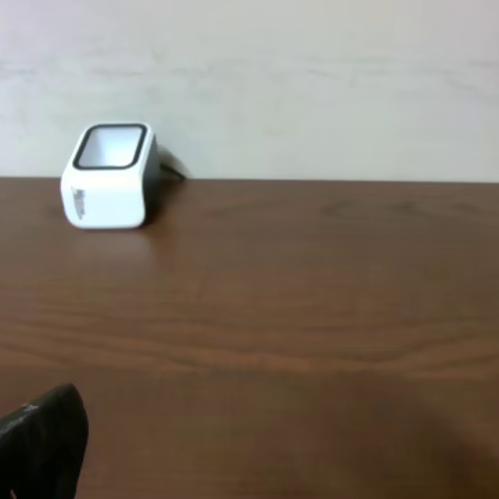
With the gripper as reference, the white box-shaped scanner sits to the left.
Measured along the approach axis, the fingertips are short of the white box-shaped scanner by 40cm.
